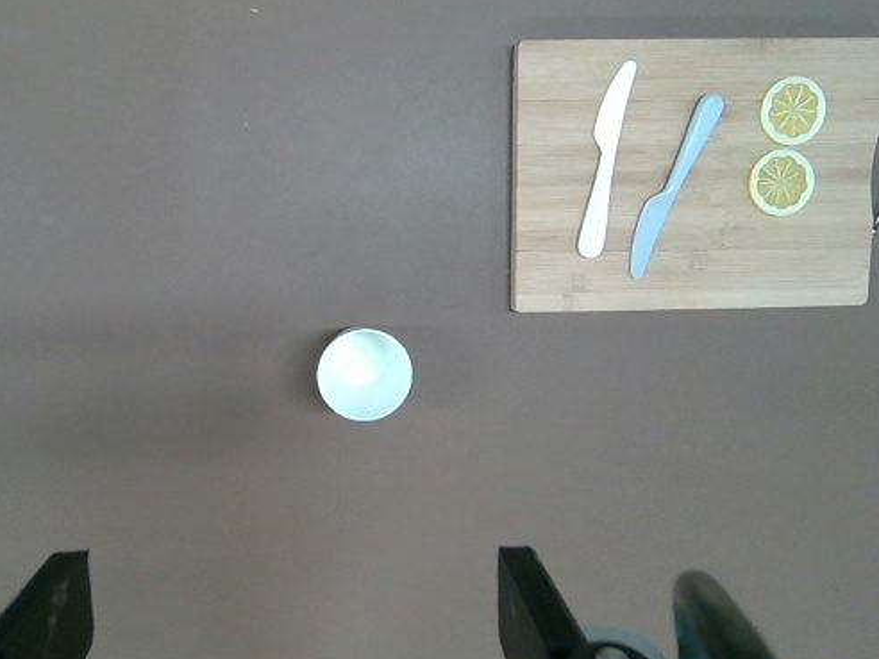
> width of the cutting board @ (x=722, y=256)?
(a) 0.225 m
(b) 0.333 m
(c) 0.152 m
b
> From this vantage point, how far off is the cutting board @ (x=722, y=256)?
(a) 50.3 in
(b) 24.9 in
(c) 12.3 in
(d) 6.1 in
b
